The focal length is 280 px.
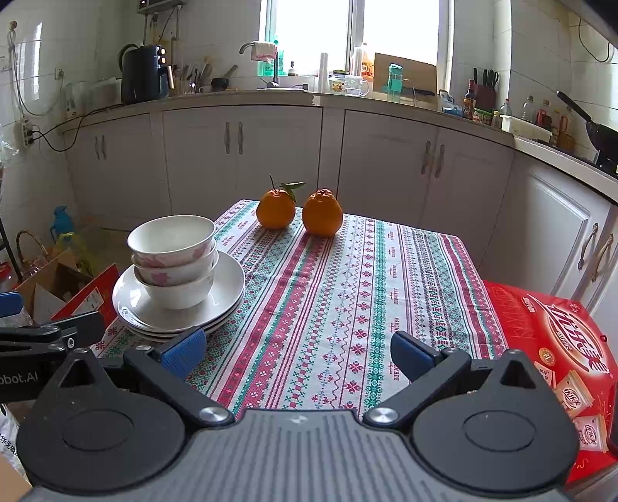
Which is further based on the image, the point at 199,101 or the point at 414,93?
the point at 414,93

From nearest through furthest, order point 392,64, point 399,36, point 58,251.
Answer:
point 58,251, point 392,64, point 399,36

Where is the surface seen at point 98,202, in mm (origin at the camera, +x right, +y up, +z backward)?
(-1254, 388, -1454)

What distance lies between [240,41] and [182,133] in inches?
28.40

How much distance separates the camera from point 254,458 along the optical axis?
0.137 feet

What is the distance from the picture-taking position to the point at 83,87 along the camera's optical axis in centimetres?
111.1

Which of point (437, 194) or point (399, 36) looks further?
point (399, 36)

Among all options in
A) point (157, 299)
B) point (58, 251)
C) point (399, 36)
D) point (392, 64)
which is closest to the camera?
point (157, 299)

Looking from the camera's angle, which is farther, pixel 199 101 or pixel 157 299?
pixel 199 101

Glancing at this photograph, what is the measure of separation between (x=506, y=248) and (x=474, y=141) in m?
0.469

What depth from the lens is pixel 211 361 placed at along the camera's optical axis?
1.017 ft

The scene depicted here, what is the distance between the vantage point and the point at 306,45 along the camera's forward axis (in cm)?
132.5

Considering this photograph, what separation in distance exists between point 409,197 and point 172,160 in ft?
3.637

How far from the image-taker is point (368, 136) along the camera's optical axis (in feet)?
3.431

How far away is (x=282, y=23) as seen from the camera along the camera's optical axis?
1.262 metres

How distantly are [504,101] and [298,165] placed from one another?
3.687ft

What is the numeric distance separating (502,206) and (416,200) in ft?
1.384

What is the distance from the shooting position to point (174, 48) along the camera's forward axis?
4.262 feet

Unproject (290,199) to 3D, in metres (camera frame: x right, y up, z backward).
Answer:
(-0.018, 0.131, -0.568)

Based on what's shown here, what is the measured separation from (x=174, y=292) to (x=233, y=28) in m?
1.702

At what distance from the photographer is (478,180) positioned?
1027 millimetres

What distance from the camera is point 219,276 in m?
0.394

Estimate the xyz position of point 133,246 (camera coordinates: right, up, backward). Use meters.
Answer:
(-0.192, 0.021, -0.295)
